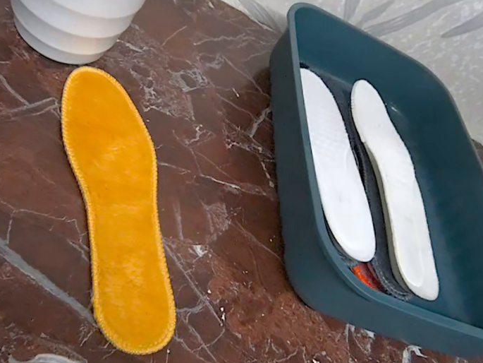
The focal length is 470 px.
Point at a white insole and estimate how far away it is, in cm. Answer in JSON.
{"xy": [333, 155], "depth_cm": 45.1}
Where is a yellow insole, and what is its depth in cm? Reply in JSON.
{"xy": [107, 140], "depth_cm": 39.6}
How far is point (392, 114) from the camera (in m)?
0.626
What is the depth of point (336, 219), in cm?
39.4
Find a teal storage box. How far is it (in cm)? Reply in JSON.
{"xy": [474, 287], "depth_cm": 47.7}
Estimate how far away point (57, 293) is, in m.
0.312
